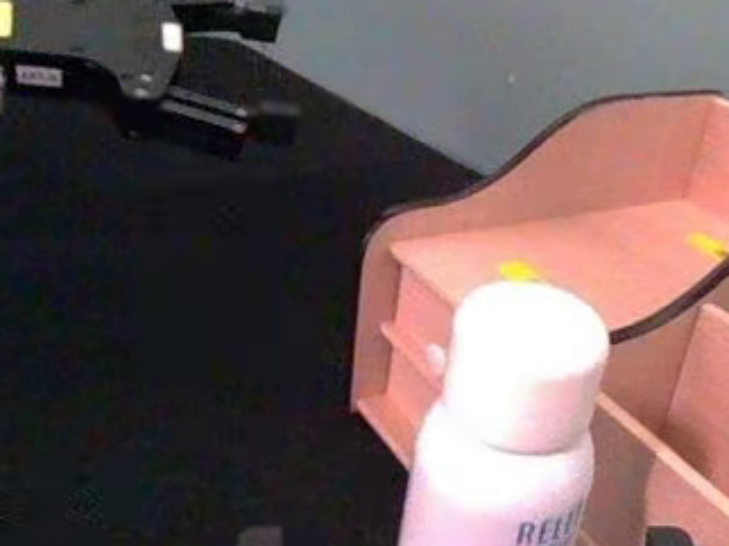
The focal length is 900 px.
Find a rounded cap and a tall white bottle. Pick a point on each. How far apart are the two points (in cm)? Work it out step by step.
Rounded cap: at (530, 345), depth ≈ 19.1 cm
Tall white bottle: at (501, 476), depth ≈ 19.7 cm
Gap across the image ≈ 3.0 cm
Depth gap = 19.7 − 19.1 = 0.6 cm
Distance = √(gap across the image² + depth gap²) = √(3.0² + 0.6²) = 3.1 cm
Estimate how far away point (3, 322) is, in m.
0.427
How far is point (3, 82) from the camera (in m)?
0.370
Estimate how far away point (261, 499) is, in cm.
34.5
